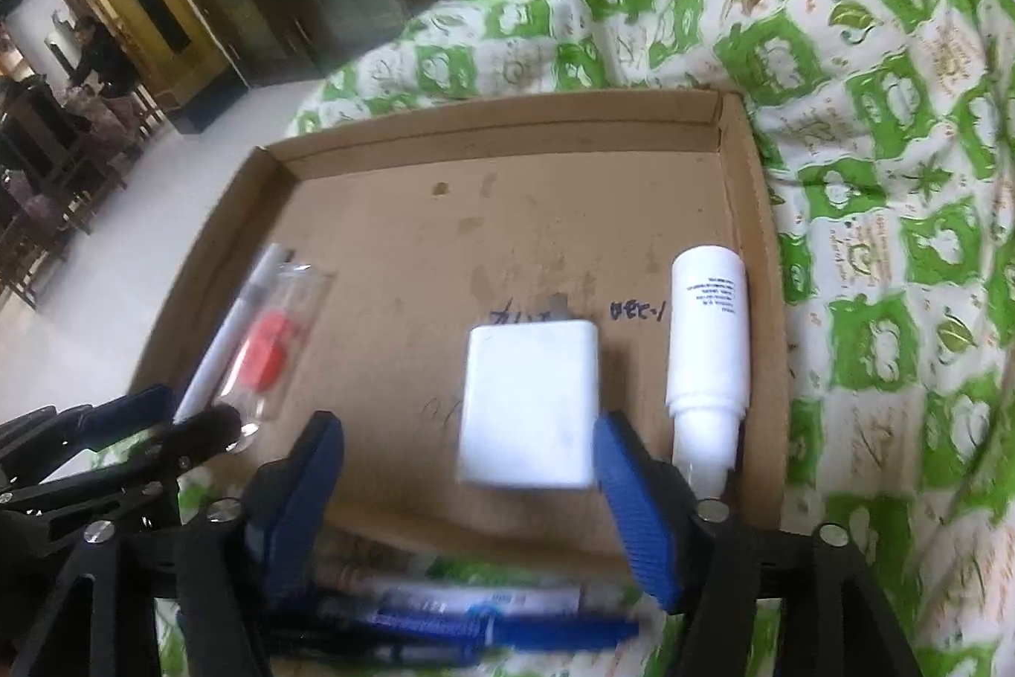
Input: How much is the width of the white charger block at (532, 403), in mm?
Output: 45 mm.
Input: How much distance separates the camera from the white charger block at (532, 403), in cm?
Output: 14.4 cm.
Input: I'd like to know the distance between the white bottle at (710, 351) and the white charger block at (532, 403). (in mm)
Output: 61 mm.
